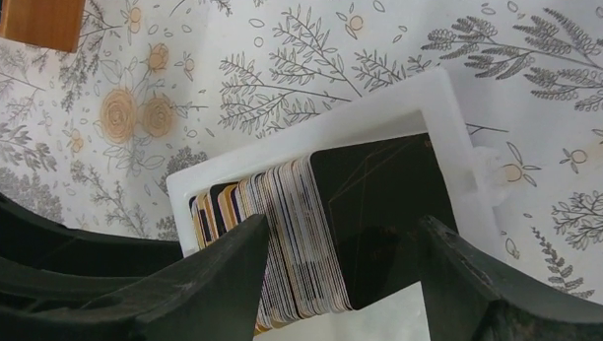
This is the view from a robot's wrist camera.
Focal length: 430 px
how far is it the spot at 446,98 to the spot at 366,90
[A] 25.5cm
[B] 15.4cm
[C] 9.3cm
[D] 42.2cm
[C]
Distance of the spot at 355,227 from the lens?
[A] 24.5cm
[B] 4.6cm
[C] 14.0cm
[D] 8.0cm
[C]
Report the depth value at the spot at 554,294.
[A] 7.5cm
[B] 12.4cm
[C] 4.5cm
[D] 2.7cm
[A]
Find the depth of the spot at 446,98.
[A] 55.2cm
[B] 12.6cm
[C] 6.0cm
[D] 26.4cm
[B]
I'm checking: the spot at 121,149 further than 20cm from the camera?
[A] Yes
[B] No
[A]
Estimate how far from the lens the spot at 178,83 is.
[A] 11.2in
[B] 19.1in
[A]
